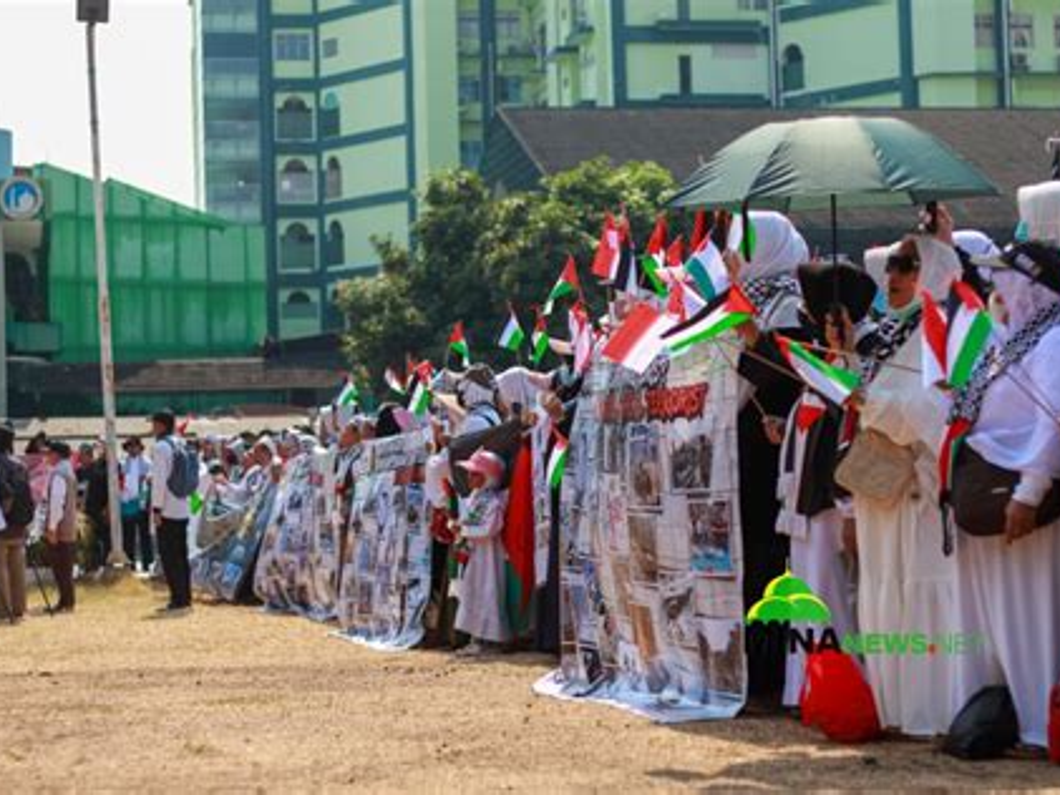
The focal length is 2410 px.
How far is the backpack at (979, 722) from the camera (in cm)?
868.8
